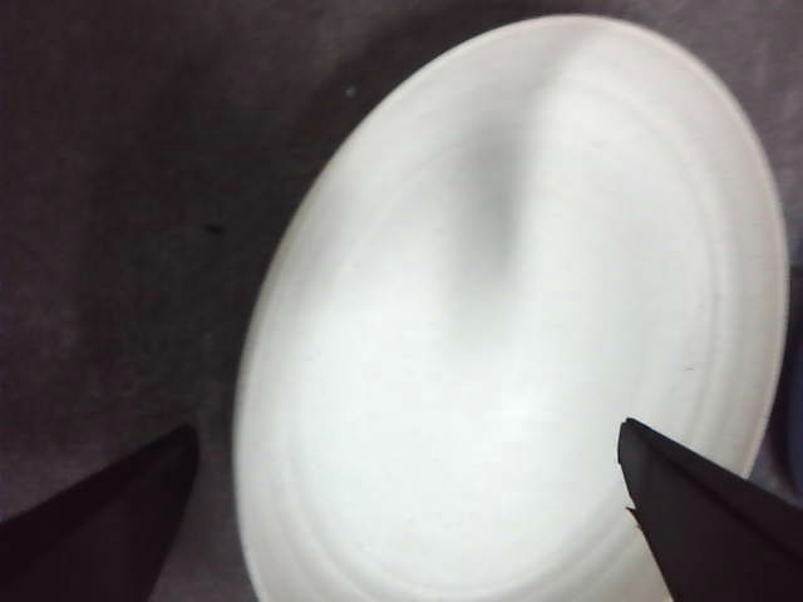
gripper line-up move for the white plate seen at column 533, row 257	0.038 meters to the right, 0.020 meters up
tool tip to the white plate along axis	0.071 meters
